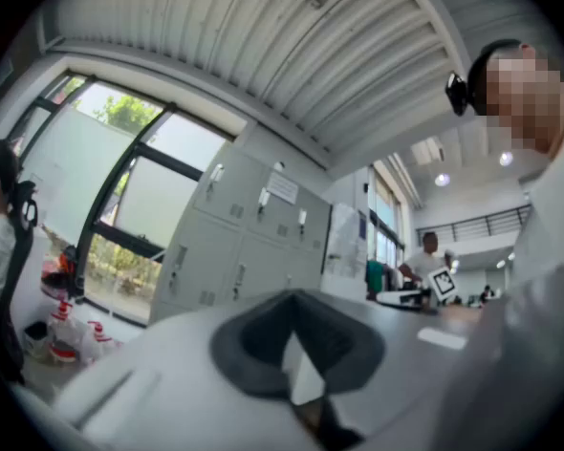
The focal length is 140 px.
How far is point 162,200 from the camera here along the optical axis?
1.14 meters

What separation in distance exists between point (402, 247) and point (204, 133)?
628.8 centimetres

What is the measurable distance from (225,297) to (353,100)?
1.96m

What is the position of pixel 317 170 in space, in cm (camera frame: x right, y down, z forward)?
(48.7, -75.5, 185.0)

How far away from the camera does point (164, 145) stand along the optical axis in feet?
3.84

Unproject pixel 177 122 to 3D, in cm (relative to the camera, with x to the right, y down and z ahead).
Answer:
(-124.5, -118.3, 125.8)

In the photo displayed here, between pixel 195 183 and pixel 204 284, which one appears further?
pixel 195 183

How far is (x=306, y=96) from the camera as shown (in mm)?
1210

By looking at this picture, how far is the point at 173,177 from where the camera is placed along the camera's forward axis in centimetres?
121.2

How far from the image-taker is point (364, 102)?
1067mm

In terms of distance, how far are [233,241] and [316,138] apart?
1728 millimetres

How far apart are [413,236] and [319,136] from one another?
5.69 metres

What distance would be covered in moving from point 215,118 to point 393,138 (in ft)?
6.51

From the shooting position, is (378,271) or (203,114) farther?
(378,271)

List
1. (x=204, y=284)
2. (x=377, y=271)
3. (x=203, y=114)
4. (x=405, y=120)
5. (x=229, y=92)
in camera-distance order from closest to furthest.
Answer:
1. (x=204, y=284)
2. (x=405, y=120)
3. (x=229, y=92)
4. (x=203, y=114)
5. (x=377, y=271)

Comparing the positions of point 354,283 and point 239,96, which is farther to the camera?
point 239,96

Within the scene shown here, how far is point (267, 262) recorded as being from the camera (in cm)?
79.0

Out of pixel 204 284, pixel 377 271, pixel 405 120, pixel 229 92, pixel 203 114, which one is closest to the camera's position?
pixel 204 284

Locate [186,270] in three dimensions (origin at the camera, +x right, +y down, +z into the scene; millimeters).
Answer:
(-430, 207, 579)

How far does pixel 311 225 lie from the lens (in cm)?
100.2

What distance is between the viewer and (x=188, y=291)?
565mm

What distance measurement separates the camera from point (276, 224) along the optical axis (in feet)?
2.82

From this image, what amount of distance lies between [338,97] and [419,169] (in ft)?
16.23
